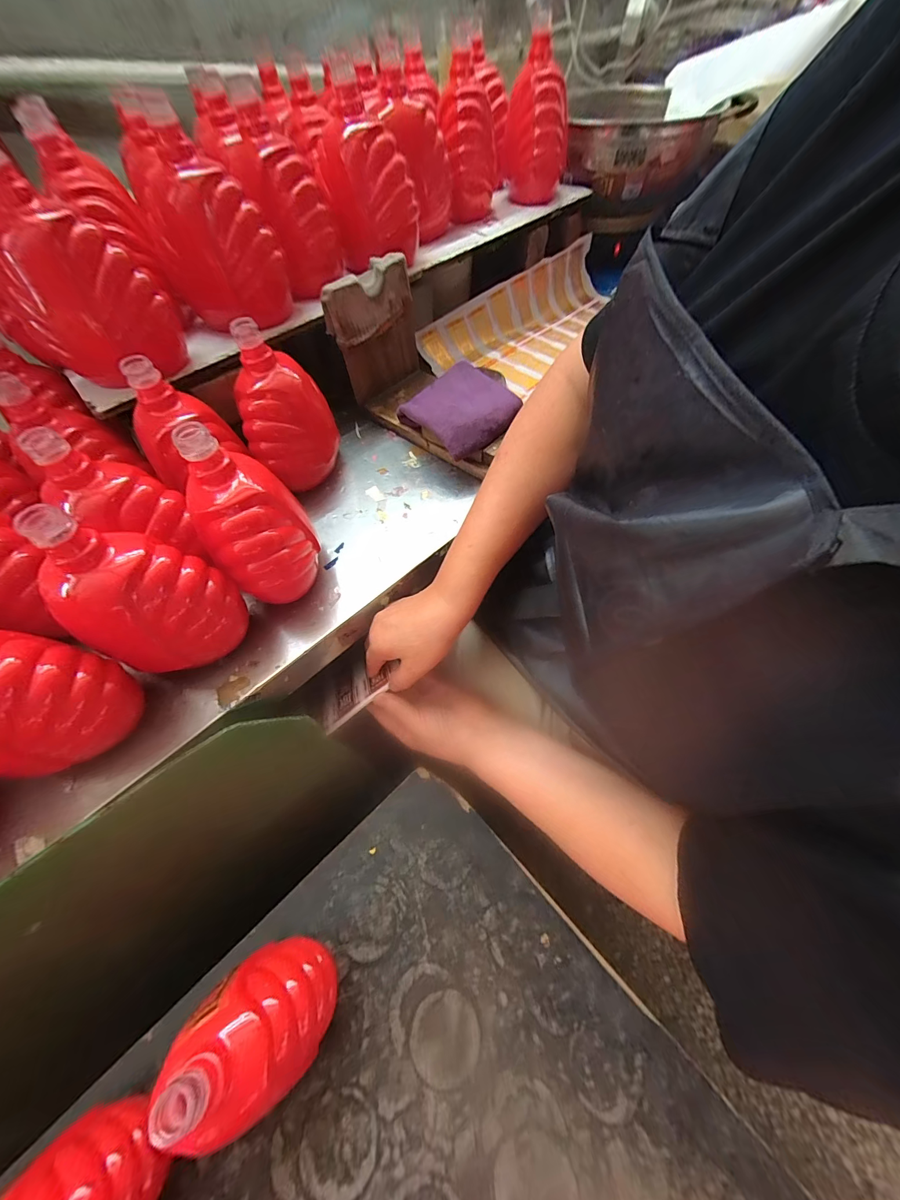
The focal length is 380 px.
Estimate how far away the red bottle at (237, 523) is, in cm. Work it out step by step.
Endpoints: (171, 434), (309, 591)
Physical span ≈ 18.7 cm
Span in the image = √((309 - 171)² + (591 - 434)²) = 209 px
Depth = focal length × physical span / span in the image = 380 × 18.7 / 209 = 34.0 cm
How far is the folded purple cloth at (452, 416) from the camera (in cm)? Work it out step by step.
Endpoints: (430, 437), (504, 380)
Physical span ≈ 11.7 cm
Span in the image = √((504 - 430)² + (437 - 380)²) = 93 px
Depth = focal length × physical span / span in the image = 380 × 11.7 / 93 = 47.8 cm
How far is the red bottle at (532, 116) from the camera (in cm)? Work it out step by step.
Endpoints: (535, 3), (535, 206)
Physical span ≈ 29.3 cm
Span in the image = 206 - 3 = 203 px
Depth = focal length × physical span / span in the image = 380 × 29.3 / 203 = 54.8 cm
